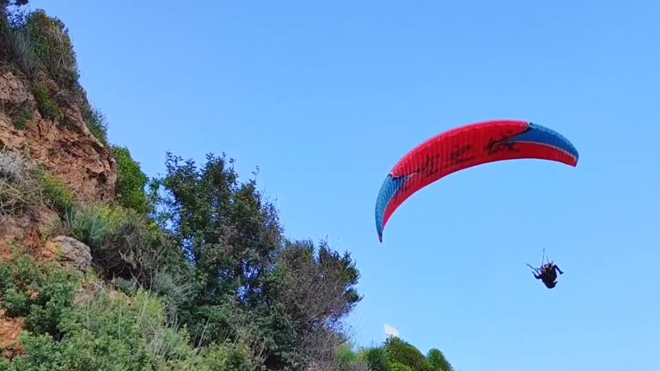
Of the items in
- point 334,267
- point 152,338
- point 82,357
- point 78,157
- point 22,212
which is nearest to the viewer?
point 82,357

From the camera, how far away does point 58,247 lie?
7.66 metres

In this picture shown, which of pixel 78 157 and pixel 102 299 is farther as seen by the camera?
pixel 78 157

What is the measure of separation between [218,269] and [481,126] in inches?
227

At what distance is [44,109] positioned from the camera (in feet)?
32.8

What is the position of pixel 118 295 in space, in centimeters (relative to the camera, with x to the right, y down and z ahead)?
(-276, 144, 758)

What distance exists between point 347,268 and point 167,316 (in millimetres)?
6723

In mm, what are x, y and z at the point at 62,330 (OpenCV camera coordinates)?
(-2513, 1359, 5465)

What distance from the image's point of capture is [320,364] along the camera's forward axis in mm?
10188

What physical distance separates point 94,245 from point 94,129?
4.05 metres

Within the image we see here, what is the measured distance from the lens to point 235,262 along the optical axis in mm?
10273

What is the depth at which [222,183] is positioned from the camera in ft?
37.9

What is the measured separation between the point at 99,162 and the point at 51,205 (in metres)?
2.14

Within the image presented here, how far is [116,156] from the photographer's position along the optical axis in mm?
12508

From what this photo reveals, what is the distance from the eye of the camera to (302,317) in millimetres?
10789

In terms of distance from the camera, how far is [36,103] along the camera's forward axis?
984 cm

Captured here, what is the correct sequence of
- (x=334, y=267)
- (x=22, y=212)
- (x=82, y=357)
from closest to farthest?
(x=82, y=357), (x=22, y=212), (x=334, y=267)

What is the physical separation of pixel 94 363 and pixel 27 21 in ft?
28.8

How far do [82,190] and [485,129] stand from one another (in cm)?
757

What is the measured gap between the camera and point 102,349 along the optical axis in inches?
206

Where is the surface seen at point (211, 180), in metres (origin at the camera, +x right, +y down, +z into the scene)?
(-2.33, -0.09, 11.49)

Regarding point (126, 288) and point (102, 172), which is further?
point (102, 172)
